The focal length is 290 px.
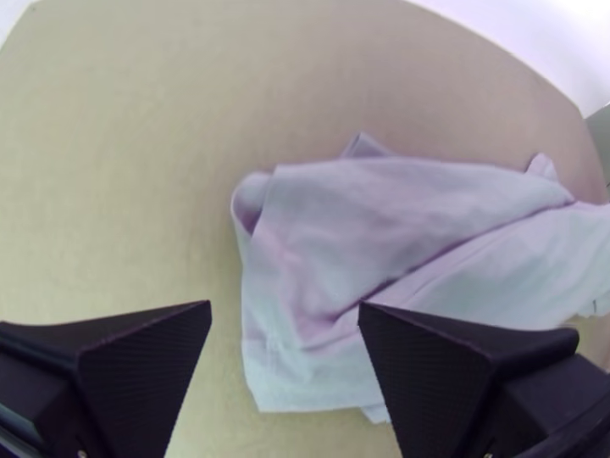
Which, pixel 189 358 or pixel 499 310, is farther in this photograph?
pixel 499 310

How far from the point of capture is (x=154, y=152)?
178mm

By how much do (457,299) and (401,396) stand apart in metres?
0.111

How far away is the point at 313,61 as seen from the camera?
0.231 metres

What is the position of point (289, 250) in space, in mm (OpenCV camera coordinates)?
(-8, 11, 155)

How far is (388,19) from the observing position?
28.4cm

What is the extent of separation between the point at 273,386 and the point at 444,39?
44.2cm

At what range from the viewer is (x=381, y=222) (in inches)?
6.62

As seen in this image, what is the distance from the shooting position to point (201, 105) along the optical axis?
19.4 cm

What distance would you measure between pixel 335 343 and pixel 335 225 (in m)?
0.064

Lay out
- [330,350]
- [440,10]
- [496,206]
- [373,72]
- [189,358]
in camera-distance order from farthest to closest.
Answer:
[440,10] → [373,72] → [496,206] → [330,350] → [189,358]

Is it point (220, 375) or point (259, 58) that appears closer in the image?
point (220, 375)

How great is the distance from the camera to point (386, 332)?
0.292ft

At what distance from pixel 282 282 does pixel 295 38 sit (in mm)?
223

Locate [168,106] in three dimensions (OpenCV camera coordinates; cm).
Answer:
(-10.0, -9.2, 18.7)

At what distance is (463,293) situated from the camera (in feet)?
0.544

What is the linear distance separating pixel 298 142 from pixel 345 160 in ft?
0.128

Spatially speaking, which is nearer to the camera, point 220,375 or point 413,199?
point 220,375

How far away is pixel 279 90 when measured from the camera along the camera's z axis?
0.702 ft

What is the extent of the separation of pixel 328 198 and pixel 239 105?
0.336 feet

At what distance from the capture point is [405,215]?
0.173m

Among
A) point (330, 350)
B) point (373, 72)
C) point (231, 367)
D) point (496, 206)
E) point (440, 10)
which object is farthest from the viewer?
point (440, 10)

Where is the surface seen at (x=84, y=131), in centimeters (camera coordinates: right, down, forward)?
(-16.5, -7.5, 16.6)
